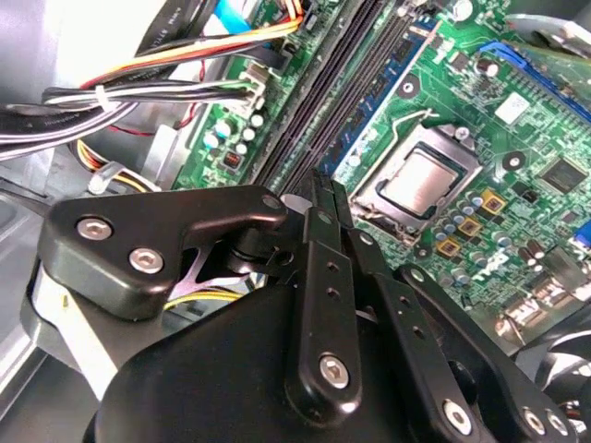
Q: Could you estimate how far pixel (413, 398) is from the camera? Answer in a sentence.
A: The distance from the camera to pixel (413, 398) comes out to 0.07 metres.
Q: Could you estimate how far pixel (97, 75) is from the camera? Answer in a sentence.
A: The distance from the camera to pixel (97, 75) comes out to 0.14 metres.
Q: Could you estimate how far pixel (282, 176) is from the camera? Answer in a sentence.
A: The distance from the camera to pixel (282, 176) comes out to 0.21 metres.
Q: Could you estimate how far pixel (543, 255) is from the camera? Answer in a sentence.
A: The distance from the camera to pixel (543, 255) comes out to 0.22 metres.
